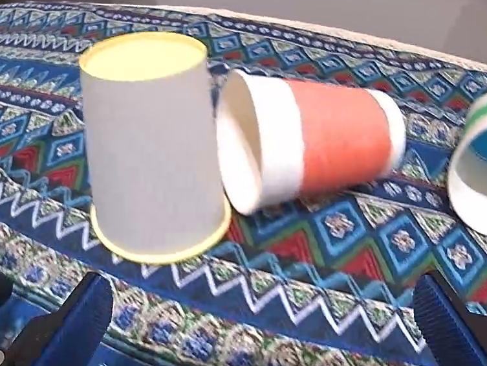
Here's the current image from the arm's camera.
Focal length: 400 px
Is the white yellow-rimmed cup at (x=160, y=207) narrow enough to fit between fingers with a 1.2 inches opening?
A. Yes
B. No
B
Horizontal centring check: should the white yellow-rimmed cup move left or right, with the camera held still?
A. right
B. left
A
